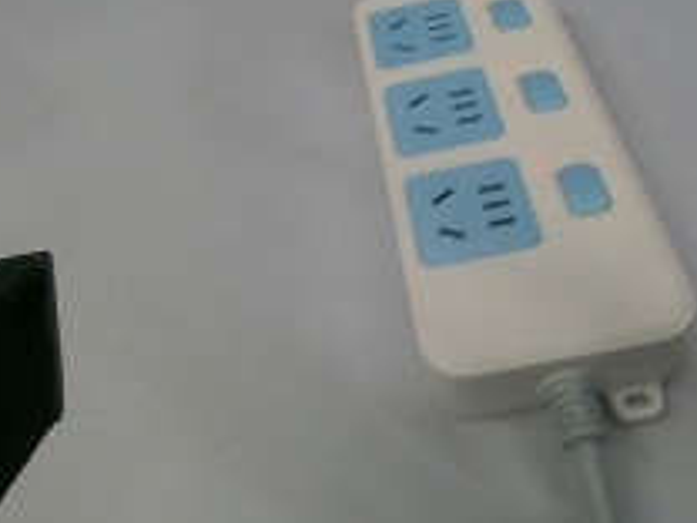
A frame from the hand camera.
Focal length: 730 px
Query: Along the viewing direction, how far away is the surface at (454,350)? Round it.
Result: Approximately 19 cm.
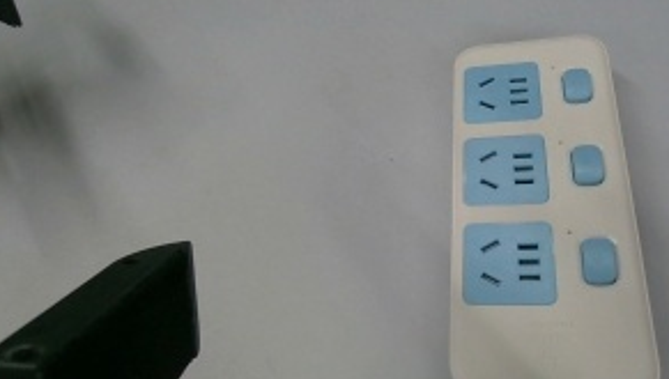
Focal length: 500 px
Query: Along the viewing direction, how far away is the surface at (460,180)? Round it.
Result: Approximately 21 cm.
